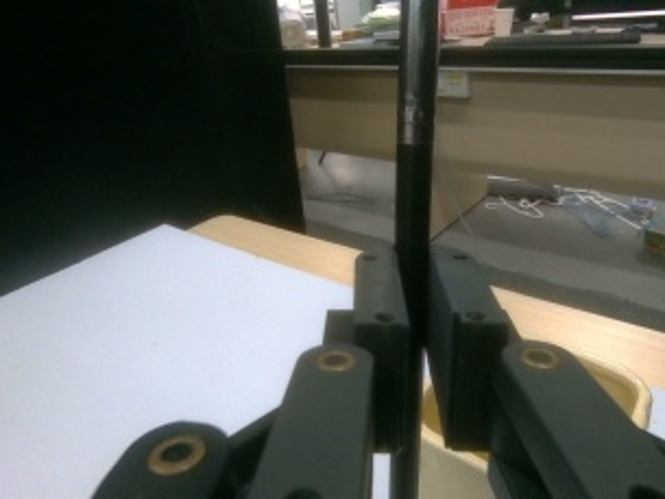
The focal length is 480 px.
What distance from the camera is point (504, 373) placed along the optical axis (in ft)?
0.217

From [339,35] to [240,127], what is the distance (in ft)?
2.325

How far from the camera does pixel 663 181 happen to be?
4.139ft

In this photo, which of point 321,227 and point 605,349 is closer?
point 605,349

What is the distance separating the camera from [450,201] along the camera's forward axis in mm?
1841

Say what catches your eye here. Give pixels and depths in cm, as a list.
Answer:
- pen [413, 123]: 9.0 cm

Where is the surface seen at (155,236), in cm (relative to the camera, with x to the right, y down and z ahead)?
(-22.8, -1.7, 63.5)

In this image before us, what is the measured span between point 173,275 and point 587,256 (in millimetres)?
1564

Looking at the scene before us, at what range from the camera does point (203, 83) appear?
1.343m

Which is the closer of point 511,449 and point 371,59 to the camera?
point 511,449

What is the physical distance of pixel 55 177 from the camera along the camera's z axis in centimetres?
97.7

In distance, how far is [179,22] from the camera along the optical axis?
4.124 ft

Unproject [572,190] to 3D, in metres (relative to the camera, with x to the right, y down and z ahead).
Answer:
(1.100, -0.270, 2.094)

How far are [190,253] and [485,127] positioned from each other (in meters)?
1.209

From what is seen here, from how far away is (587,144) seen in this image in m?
1.342

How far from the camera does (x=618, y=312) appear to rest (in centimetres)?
137.3

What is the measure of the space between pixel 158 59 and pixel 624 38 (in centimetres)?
106.7

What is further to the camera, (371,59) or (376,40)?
(376,40)
